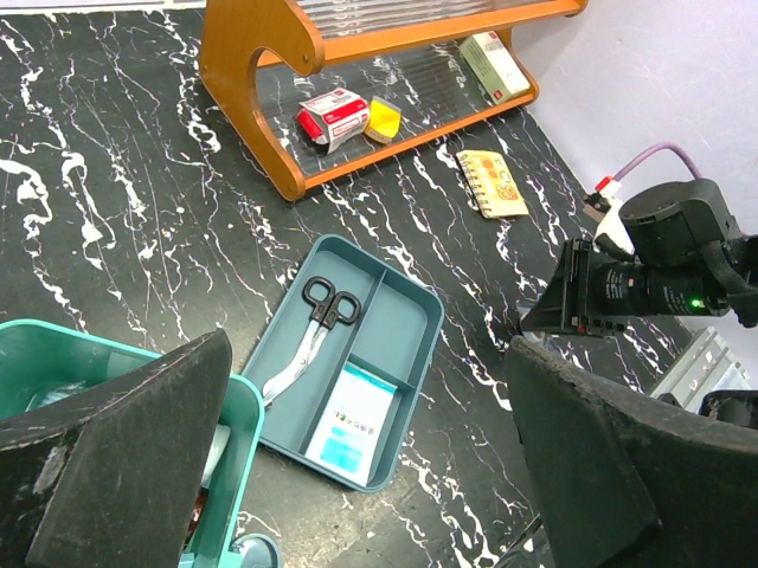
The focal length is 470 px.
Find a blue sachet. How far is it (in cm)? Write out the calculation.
Position in the image: (353, 420)
Edges: (334, 472), (376, 377)
Apparent span = sqrt((376 - 334)^2 + (472 - 377)^2) = 104 px
Physical span: about 9.7 cm
Distance = focal length * physical span / apparent span = 470 * 9.7 / 104 = 43.8 cm
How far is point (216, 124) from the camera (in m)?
0.503
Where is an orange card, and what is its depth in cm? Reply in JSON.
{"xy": [492, 185], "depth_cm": 63.7}
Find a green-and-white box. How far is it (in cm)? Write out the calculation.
Position in the image: (494, 64)
Edges: (477, 77), (510, 54)
Apparent span = sqrt((510 - 477)^2 + (77 - 54)^2) = 40 px
Physical span: about 6.3 cm
Distance = focal length * physical span / apparent span = 470 * 6.3 / 40 = 74.0 cm
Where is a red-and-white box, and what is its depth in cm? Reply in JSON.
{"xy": [334, 118], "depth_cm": 52.7}
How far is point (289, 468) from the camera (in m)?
0.396
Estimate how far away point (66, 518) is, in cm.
7.2
